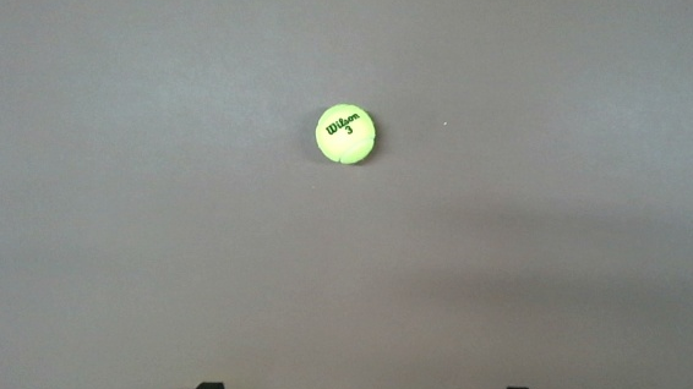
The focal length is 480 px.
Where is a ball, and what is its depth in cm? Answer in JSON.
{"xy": [344, 130], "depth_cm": 53.4}
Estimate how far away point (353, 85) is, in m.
0.585
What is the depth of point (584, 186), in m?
0.611
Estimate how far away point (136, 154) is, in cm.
59.4
